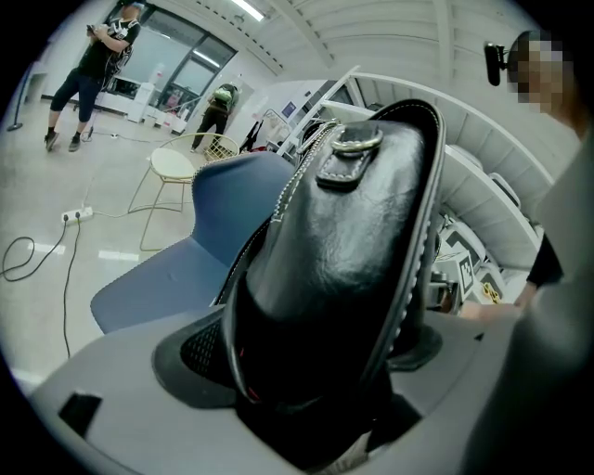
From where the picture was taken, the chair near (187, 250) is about 393mm away.
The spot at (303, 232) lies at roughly 88mm from the camera.
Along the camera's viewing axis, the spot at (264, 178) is 393mm out.
